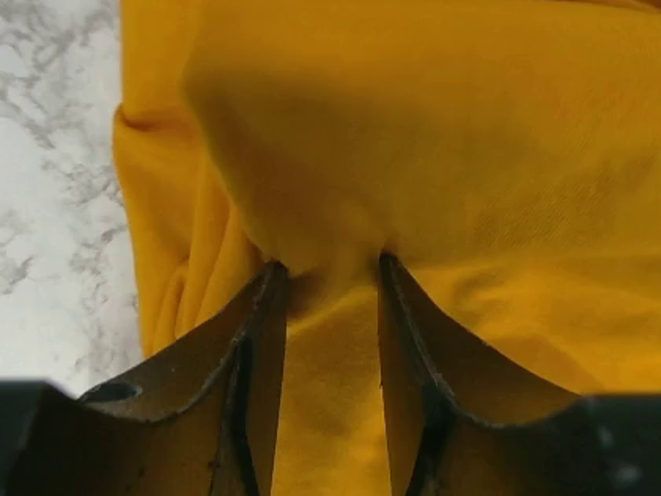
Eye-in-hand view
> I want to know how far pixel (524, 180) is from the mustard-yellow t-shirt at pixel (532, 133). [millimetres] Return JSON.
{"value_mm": 11}
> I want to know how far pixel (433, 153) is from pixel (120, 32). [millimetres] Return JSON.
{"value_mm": 79}
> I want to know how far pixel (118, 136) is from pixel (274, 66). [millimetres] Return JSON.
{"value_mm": 46}
